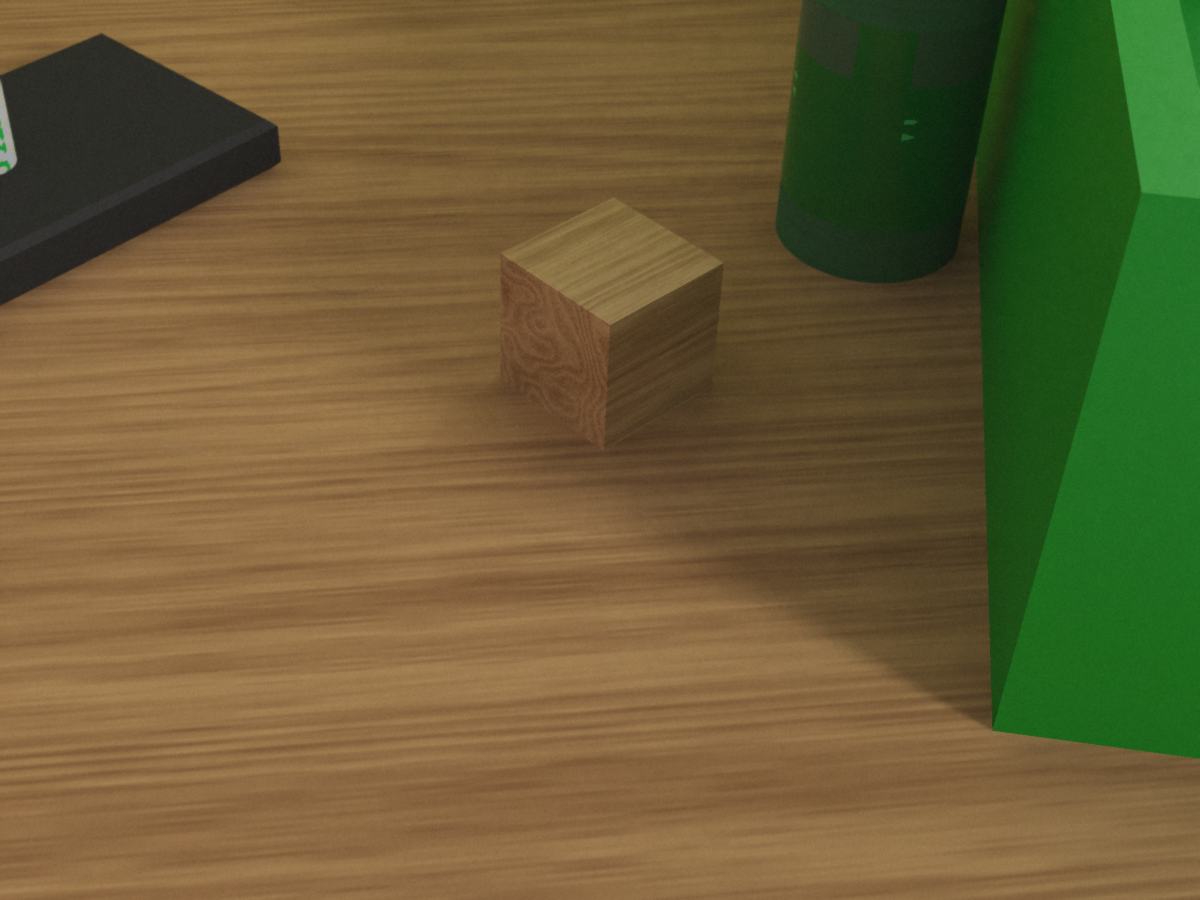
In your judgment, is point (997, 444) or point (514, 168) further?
point (514, 168)

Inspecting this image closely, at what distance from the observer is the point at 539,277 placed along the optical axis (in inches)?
15.00

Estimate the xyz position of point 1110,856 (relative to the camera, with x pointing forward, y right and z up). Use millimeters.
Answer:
(312, 91, -72)

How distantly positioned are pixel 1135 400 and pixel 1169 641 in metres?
0.055

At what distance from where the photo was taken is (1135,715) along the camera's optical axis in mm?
325

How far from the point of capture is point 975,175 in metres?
0.486

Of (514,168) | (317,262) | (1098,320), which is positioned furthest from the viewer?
(514,168)

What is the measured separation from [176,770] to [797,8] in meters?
0.341

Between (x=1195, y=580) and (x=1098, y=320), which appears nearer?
(x=1098, y=320)

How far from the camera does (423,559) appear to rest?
36.3cm

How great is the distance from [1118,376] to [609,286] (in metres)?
0.132

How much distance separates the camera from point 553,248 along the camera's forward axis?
39.0 centimetres

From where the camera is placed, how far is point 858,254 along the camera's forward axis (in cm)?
44.0

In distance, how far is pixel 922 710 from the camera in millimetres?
337

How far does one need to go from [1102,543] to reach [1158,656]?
0.030 metres

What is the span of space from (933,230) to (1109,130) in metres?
0.150

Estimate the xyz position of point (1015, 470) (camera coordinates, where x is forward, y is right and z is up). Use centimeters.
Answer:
(34.5, 8.2, -0.4)

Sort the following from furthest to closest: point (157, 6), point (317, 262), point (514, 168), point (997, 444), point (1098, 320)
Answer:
1. point (157, 6)
2. point (514, 168)
3. point (317, 262)
4. point (997, 444)
5. point (1098, 320)

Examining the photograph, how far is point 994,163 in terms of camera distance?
0.447 m

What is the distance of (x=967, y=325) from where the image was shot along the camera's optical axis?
0.432 m

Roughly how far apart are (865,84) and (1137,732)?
166mm

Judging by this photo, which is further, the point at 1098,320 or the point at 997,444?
the point at 997,444

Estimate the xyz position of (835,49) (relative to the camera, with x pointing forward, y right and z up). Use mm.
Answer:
(410, 55, 94)
